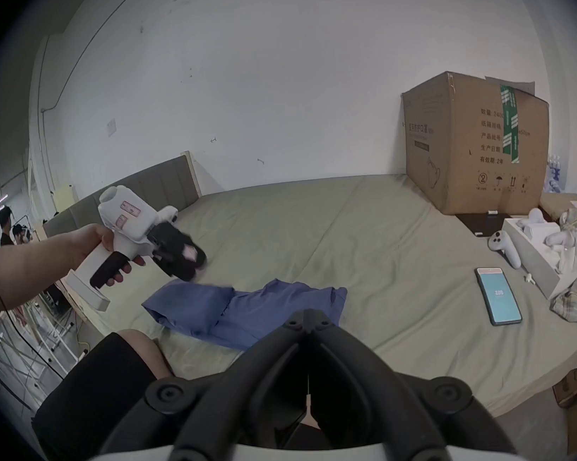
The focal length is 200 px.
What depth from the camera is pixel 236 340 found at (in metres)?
0.320

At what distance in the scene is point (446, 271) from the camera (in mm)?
355

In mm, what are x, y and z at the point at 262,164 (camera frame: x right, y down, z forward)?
(-178, -447, 1304)

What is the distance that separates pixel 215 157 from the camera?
1.369m

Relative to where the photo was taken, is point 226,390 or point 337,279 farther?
point 337,279

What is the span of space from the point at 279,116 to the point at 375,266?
108.3cm

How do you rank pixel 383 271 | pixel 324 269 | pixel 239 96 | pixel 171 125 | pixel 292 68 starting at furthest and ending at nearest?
pixel 171 125 → pixel 239 96 → pixel 292 68 → pixel 324 269 → pixel 383 271

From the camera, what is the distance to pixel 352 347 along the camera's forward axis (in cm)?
6.9

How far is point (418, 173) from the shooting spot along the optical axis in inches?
32.06

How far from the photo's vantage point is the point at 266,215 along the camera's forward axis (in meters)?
0.840

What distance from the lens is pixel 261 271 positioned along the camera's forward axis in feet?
1.677

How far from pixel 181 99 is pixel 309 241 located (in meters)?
1.497

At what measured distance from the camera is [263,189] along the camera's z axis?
4.084 feet

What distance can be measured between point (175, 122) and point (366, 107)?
1402 mm

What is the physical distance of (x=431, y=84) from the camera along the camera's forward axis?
18.67 inches

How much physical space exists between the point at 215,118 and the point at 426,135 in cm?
129.5

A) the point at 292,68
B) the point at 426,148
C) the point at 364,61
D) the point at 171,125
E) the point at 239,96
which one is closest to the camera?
the point at 426,148

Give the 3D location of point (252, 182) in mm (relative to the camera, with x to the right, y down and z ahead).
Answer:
(-258, -337, 1391)

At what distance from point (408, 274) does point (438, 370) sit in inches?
8.88

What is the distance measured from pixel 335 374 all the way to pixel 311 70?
1.324 m

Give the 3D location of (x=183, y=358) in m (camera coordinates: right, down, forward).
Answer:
(-0.211, 0.247, 0.308)

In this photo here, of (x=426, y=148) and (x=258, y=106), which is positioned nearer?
(x=426, y=148)

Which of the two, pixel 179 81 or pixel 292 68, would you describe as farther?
pixel 179 81
